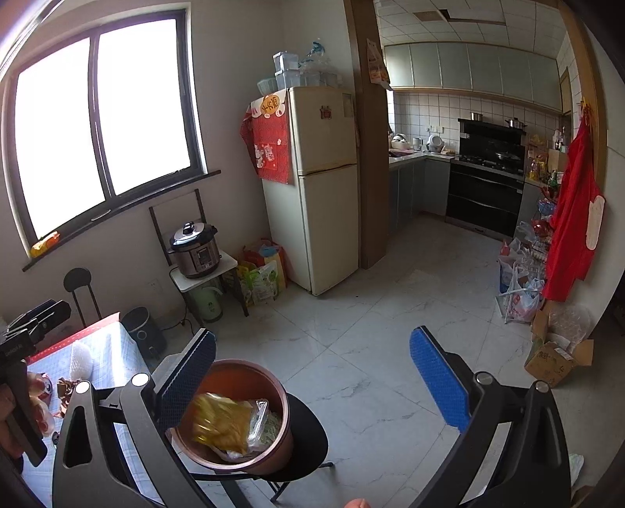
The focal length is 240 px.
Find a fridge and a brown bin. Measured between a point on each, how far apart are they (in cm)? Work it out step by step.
Fridge: pixel (313, 210), depth ~ 138.9 cm
Brown bin: pixel (239, 380), depth ~ 48.8 cm
Gap across the image ~ 59.0 cm
Depth gap = 138.9 - 48.8 = 90.1 cm
Total distance = sqrt(gap across the image**2 + depth gap**2) = sqrt(59.0**2 + 90.1**2) = 107.7 cm
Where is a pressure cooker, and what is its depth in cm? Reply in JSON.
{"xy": [196, 254], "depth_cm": 119.5}
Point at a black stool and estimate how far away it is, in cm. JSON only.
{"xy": [307, 459], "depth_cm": 47.0}
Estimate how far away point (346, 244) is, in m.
1.705
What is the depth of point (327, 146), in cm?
128.4
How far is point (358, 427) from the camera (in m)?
0.889
